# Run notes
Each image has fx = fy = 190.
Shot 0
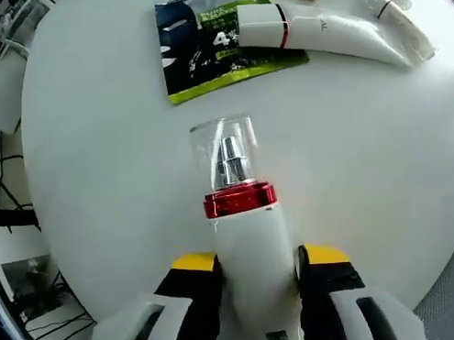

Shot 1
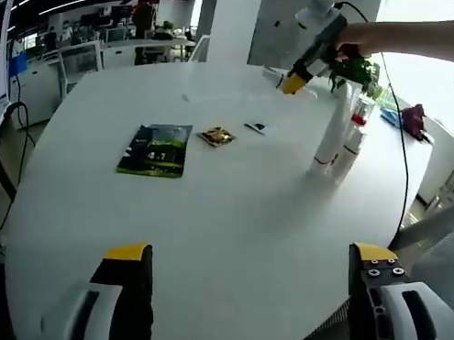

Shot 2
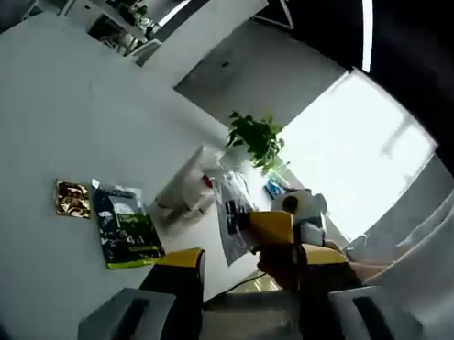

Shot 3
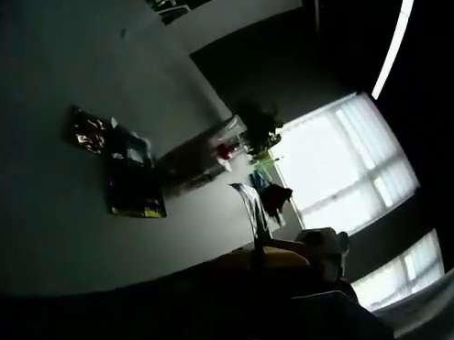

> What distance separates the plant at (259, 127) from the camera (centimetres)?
Roughly 108.4 cm
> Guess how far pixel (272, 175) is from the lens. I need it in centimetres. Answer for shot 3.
Roughly 248.9 cm
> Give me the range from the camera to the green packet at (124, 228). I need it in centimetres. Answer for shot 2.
Roughly 28.2 cm
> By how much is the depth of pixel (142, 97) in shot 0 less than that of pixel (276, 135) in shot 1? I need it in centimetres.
29.8 cm
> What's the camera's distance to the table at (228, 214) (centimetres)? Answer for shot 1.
Roughly 26.0 cm
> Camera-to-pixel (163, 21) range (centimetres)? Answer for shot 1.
Roughly 420.0 cm
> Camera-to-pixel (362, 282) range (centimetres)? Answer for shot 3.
Roughly 172.6 cm
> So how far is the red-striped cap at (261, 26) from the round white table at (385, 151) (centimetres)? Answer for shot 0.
Roughly 13.7 cm
